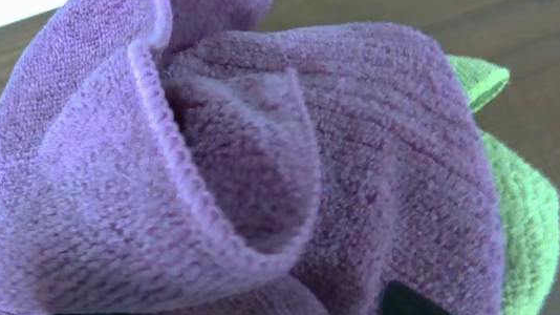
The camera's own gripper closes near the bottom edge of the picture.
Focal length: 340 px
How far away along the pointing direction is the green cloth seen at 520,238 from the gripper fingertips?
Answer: 1.1in.
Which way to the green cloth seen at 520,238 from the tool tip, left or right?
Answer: Right.
